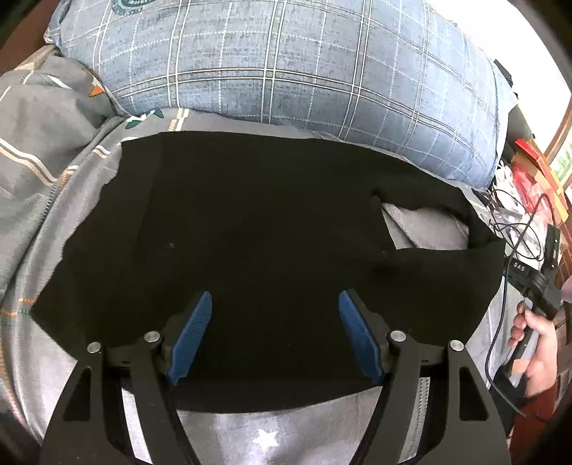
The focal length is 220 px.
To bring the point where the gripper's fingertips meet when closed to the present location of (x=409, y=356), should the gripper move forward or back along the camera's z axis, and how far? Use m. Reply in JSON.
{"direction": "back", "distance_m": 0.072}

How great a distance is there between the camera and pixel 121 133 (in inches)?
9.45

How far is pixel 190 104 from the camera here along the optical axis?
29.5 centimetres

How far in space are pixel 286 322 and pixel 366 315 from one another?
0.06m

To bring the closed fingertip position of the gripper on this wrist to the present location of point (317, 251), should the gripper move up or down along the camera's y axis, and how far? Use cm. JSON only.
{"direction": "up", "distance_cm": 2.1}

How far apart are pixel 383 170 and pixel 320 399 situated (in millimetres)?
264

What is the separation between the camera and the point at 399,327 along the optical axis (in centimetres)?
14.7

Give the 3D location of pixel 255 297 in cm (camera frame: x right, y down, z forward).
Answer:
(-1.4, 4.1, 13.9)

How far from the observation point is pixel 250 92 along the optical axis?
303mm

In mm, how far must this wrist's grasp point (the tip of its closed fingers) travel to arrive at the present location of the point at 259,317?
21

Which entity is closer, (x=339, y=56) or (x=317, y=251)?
(x=317, y=251)

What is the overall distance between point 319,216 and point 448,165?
52.2 cm

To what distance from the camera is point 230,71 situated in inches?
10.69

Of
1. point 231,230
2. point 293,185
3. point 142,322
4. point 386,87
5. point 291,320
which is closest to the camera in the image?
point 142,322

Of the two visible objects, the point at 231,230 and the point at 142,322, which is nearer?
the point at 142,322

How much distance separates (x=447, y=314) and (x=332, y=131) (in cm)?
35.5

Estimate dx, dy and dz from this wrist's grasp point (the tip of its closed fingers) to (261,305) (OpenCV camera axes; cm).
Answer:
(-0.9, 1.1, 0.7)

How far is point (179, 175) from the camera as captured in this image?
0.605 ft

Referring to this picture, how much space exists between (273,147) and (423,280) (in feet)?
0.69

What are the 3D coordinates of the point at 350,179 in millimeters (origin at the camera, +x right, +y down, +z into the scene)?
(81, -60, 226)

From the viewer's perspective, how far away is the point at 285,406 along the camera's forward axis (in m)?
0.11

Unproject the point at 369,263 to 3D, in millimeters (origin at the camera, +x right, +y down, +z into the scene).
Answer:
(78, 24, 174)

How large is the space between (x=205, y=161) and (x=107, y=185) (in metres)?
0.11

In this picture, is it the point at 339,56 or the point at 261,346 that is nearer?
the point at 261,346

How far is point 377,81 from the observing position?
30.6 centimetres

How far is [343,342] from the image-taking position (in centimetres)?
13.5

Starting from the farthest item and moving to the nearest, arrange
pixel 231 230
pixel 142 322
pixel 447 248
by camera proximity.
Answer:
pixel 447 248
pixel 231 230
pixel 142 322
